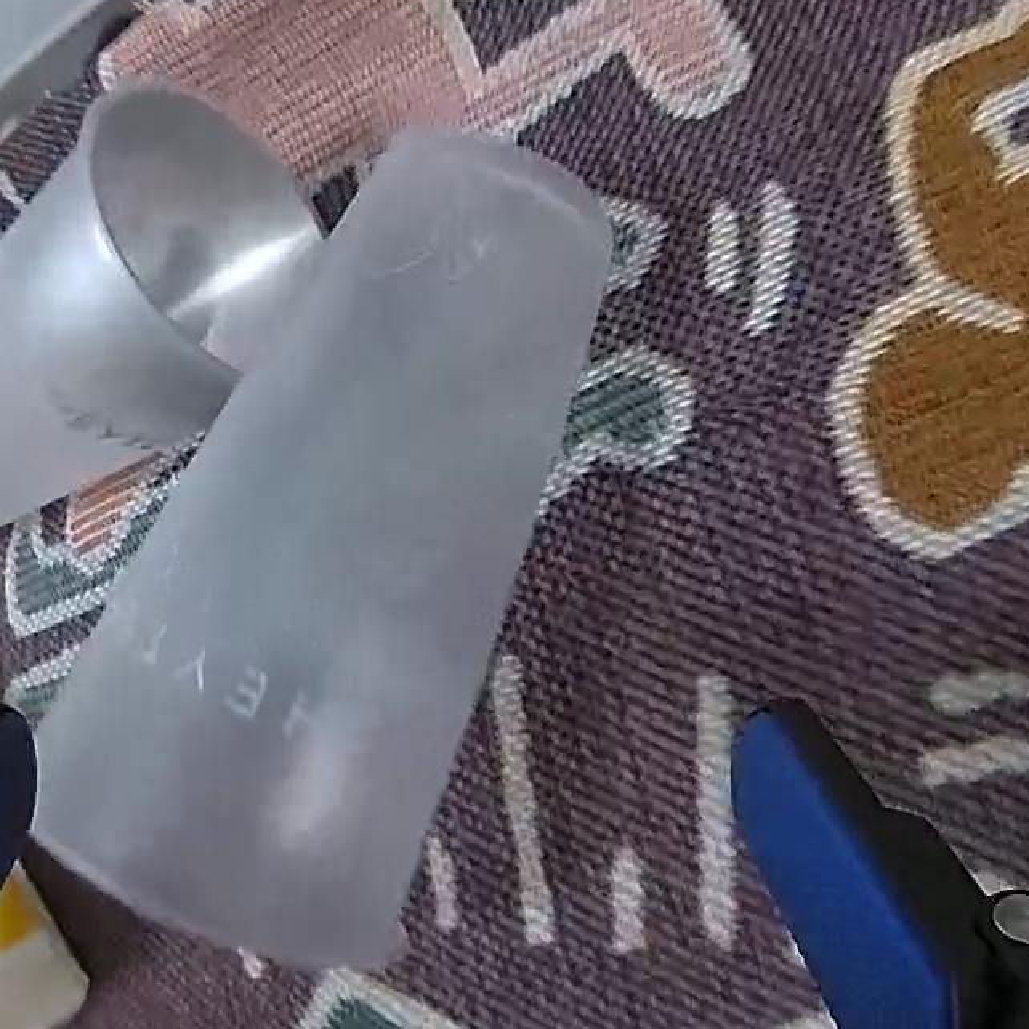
### With the gripper fingers opening to 4 cm, is the frosted cup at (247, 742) too wide to fit between them?
yes

### Say right or left: which way should the frosted cup move to be centred horizontally in this photo?
right

